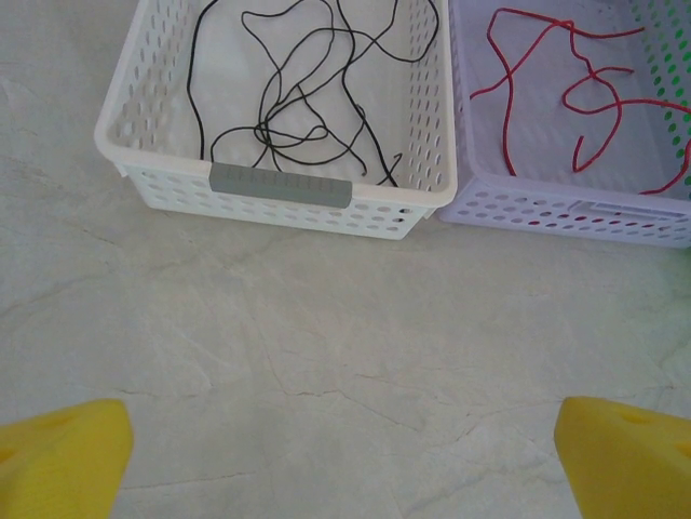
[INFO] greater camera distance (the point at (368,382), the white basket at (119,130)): the point at (368,382)
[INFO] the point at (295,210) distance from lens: 11.2 in
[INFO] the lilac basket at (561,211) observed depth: 12.1 in
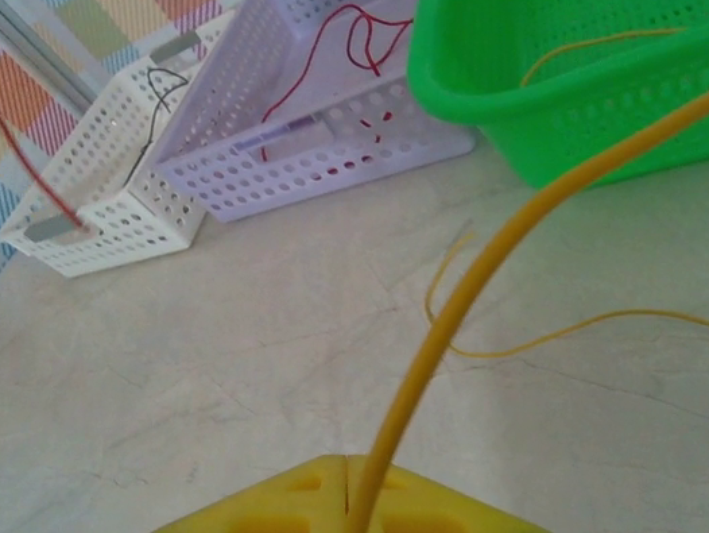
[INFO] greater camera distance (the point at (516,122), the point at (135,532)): the point at (135,532)
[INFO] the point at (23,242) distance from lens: 20.1 in
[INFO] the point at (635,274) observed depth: 10.1 in
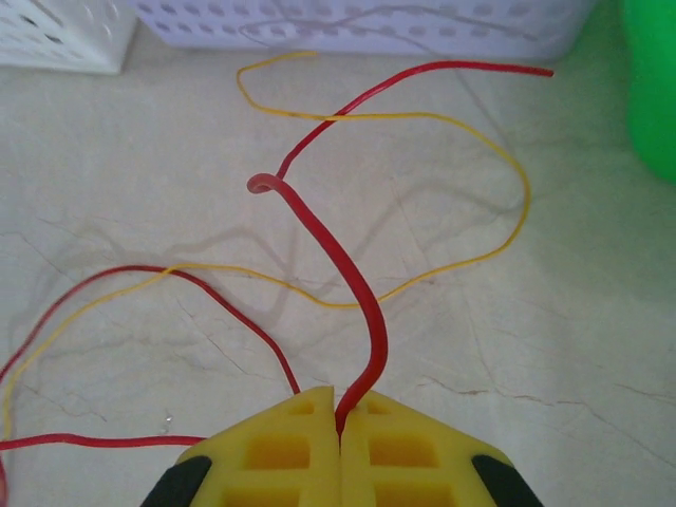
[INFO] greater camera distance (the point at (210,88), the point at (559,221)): the point at (210,88)
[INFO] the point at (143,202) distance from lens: 9.8 in
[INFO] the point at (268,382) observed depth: 8.3 in
